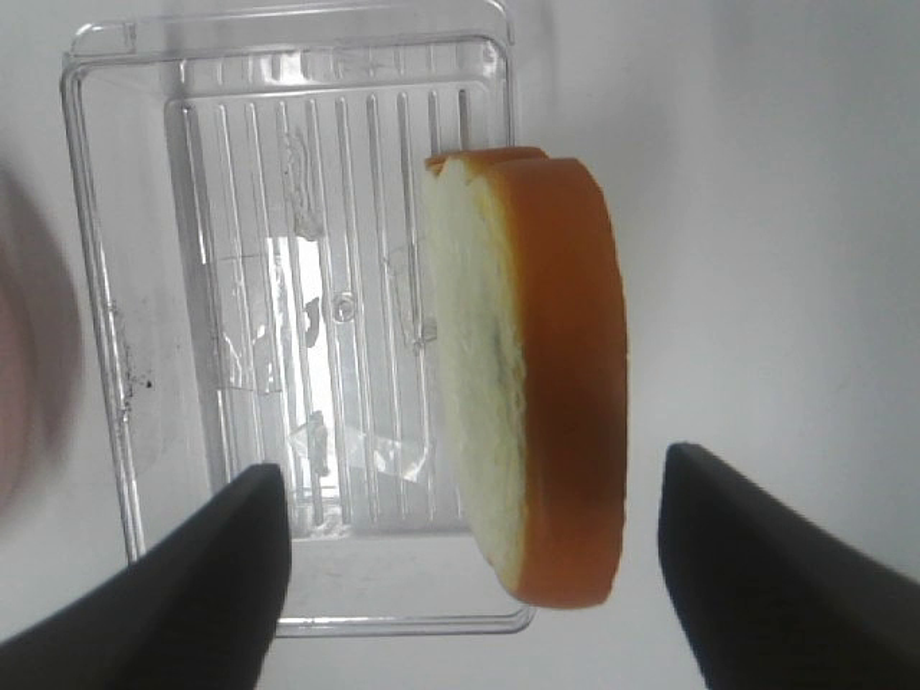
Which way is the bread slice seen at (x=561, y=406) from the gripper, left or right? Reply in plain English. The lateral correction needed for the bread slice seen at (x=561, y=406) is to the right.
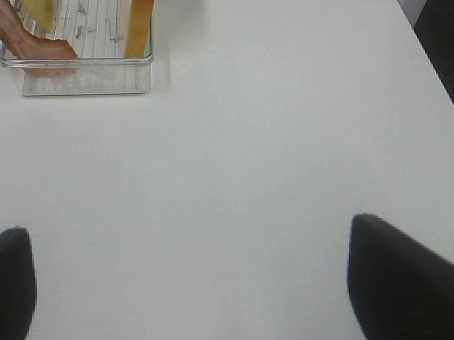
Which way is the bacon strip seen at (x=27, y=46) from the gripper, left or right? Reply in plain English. The lateral correction needed for the bacon strip seen at (x=27, y=46) is to the left.
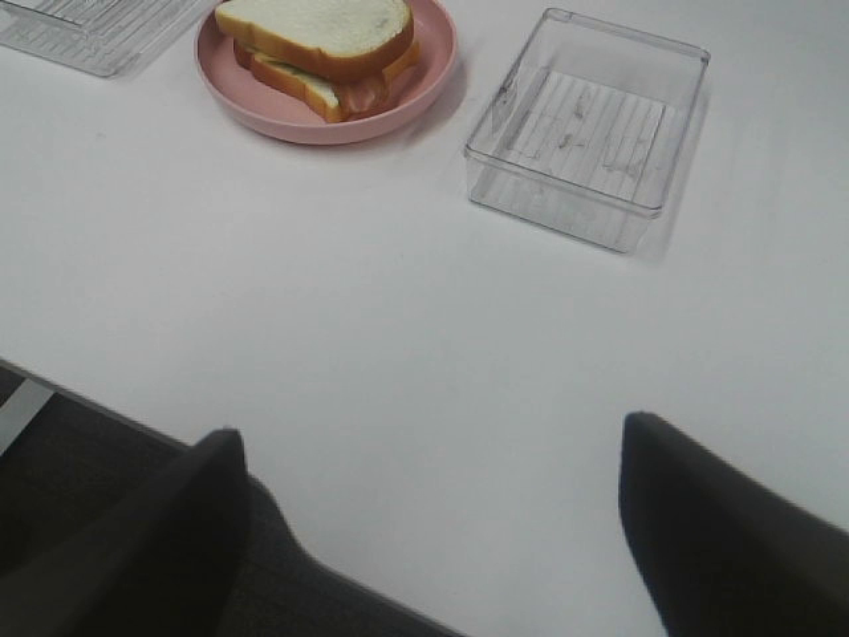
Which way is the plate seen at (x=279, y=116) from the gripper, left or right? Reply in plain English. The lateral correction needed for the plate seen at (x=279, y=116) is to the left.
